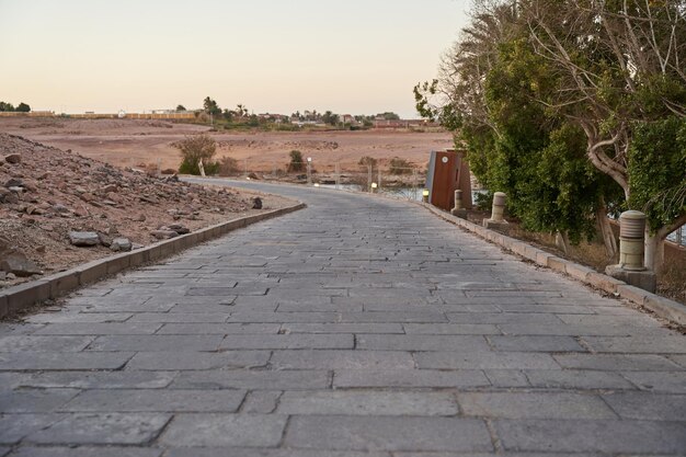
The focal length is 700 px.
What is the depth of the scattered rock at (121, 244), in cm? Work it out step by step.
Edge pixels: (110, 244), (132, 244)
Real size ≈ 30.9 cm
Size in pixels = 132 - 110 = 22 px
Depth = focal length · real size / size in pixels = 700 · 30.9 / 22 = 983.2 cm
